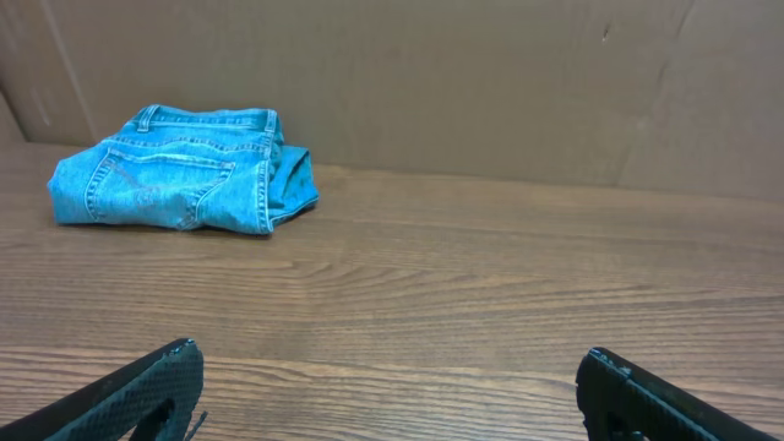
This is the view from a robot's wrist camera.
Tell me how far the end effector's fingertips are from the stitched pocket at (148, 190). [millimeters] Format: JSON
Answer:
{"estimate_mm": 419}
